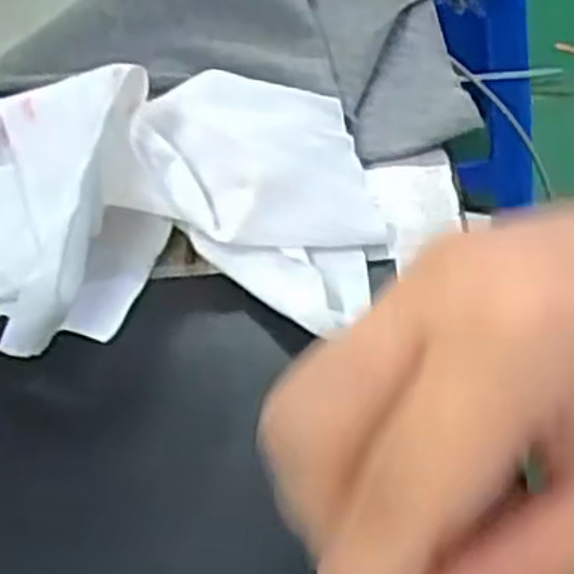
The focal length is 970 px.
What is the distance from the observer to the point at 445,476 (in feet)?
0.567

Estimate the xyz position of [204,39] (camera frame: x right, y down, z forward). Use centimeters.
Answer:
(-2.9, -8.9, 35.3)

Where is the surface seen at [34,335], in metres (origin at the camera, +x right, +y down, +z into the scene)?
(-0.068, 0.013, 0.269)

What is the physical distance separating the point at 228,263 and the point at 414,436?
0.406ft

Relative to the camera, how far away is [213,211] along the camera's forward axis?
28.9cm

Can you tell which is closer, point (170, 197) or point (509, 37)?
point (170, 197)

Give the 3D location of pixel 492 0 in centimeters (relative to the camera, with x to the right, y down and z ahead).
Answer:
(26.9, -37.3, 125.2)

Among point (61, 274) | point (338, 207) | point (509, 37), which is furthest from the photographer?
point (509, 37)

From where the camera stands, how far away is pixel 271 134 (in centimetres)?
30.2

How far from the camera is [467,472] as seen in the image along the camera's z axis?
0.567 feet

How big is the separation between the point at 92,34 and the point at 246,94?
0.079 metres

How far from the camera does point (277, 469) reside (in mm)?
190

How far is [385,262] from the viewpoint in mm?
292

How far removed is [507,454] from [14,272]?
15.9 cm

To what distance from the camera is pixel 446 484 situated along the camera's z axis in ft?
0.567

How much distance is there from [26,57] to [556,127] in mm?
1571

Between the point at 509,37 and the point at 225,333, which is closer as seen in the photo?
the point at 225,333

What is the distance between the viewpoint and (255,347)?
29.9cm

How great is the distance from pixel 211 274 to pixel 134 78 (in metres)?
0.061

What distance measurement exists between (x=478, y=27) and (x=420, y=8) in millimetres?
951

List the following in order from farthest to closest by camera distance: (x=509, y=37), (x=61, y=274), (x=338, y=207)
(x=509, y=37), (x=338, y=207), (x=61, y=274)

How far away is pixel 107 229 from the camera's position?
0.966 ft
